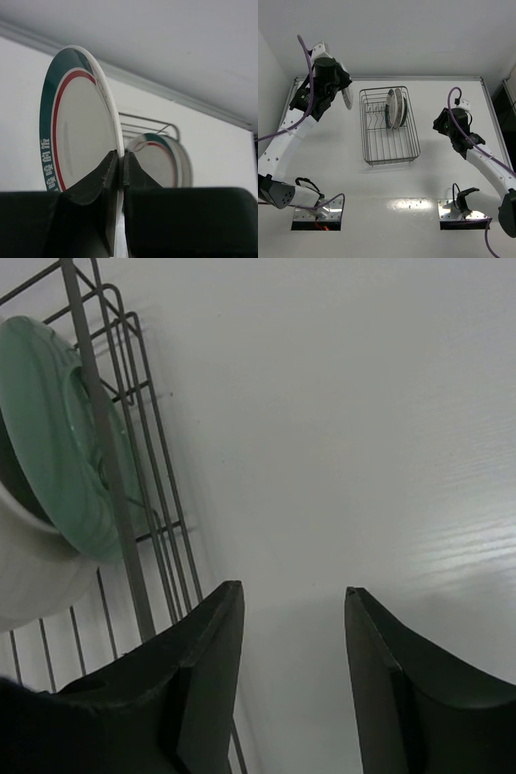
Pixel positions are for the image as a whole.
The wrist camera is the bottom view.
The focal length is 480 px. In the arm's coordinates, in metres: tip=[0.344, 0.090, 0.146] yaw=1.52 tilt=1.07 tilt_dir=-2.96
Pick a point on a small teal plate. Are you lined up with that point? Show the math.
Small teal plate: at (53, 463)
Spot straight below the gripper: (394, 602)
Offset right in the picture ≈ -0.142 m
Offset up in the picture ≈ 0.069 m
Picture right, in the arm's axes = (cos(yaw), sin(yaw)) = (cos(1.52), sin(1.52)) = (0.051, 0.999)
Picture up, in the arm's axes = (-sin(yaw), cos(yaw)) = (-0.999, 0.051)
Move = offset right × picture right + offset up × picture up = -0.142 × (0.051, 0.999) + 0.069 × (-0.999, 0.051) = (-0.076, -0.138) m
Goal = tip + move = (0.344, 0.090) + (-0.076, -0.138) = (0.268, -0.048) m
Distance to move = √((-0.076)² + (-0.138)²) = 0.158 m
Lined up (within 0.02 m)? 0.158 ≥ 0.02, so no
